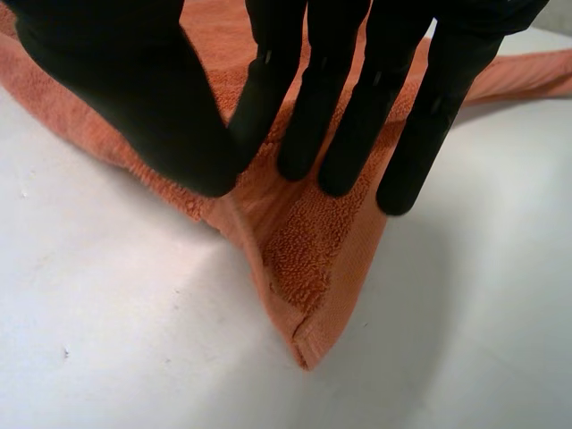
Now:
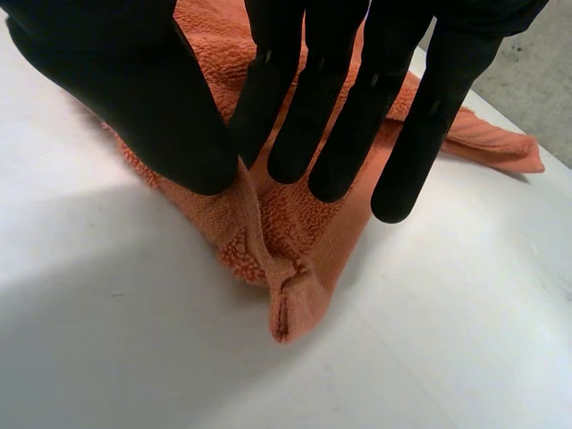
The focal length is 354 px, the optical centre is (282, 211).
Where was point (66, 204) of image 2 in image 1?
[152, 297]
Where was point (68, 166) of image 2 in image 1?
[144, 266]
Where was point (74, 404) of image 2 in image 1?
out of view
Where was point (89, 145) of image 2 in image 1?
[153, 241]
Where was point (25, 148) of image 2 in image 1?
[110, 263]
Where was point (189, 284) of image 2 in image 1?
[264, 333]
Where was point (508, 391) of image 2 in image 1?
out of view
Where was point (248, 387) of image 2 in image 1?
[338, 406]
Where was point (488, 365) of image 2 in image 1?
out of view
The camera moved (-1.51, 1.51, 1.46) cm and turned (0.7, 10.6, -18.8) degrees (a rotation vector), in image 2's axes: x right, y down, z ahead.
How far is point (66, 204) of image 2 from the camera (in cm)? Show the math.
Same point in image 1: (152, 297)
Lens distortion: small
Without the rotation = (152, 297) rotated by (-0.7, -10.6, 18.8) degrees = (47, 248)
Disparity in y = 248 - 204 = 44 px
Pixels from centre = 248 - 211 = 37 px
Depth = (focal length · move down - pixels from centre · move ahead) / disparity = (354 · 1.51 - 37 · 1.46) / 44 = (534.54 - 54.02) / 44 = 480.52 / 44 = 10.9 cm
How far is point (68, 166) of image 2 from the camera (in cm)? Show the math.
Same point in image 1: (144, 266)
Lens distortion: small
Without the rotation = (144, 266) rotated by (-0.7, -10.6, 18.8) degrees = (50, 212)
Disparity in y = 212 - 166 = 46 px
Pixels from centre = 212 - 211 = 1 px
Depth = (focal length · move down - pixels from centre · move ahead) / disparity = (354 · 1.51 - 1 · 1.46) / 46 = (534.54 - 1.46) / 46 = 533.08 / 46 = 11.6 cm
